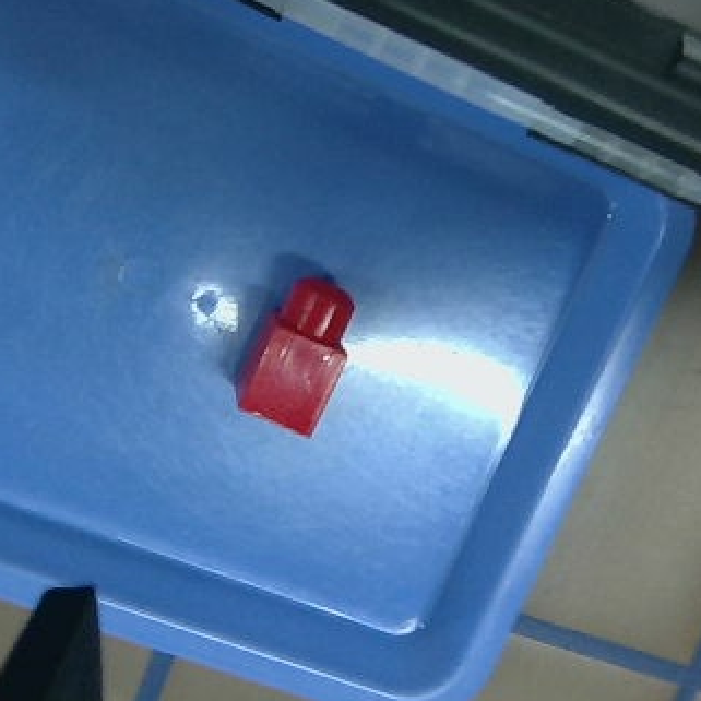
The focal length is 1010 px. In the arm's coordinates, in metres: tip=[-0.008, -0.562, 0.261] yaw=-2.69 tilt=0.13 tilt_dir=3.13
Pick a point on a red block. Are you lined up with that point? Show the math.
Red block: pixel (298, 357)
Going straight down, the gripper lands at: (293, 280)
Error right in the image ≈ 0.000 m
Error up in the image ≈ -0.027 m
Image right, in the arm's axes = (cos(yaw), sin(yaw)) = (cos(-2.69), sin(-2.69)) = (-0.900, -0.436)
Image up, in the arm's axes = (-sin(yaw), cos(yaw)) = (0.436, -0.900)
Move = error right * image right + error up * image up = 0.000 * (-0.900, -0.436) + (-0.027) * (0.436, -0.900) = (-0.012, 0.024) m
Goal = tip + move = (-0.008, -0.562) + (-0.012, 0.024) = (-0.020, -0.538) m
Length of the move = sqrt((-0.012)^2 + 0.024^2) = 0.027 m
Lined up (within 0.02 m)? 0.027 >= 0.02, so no
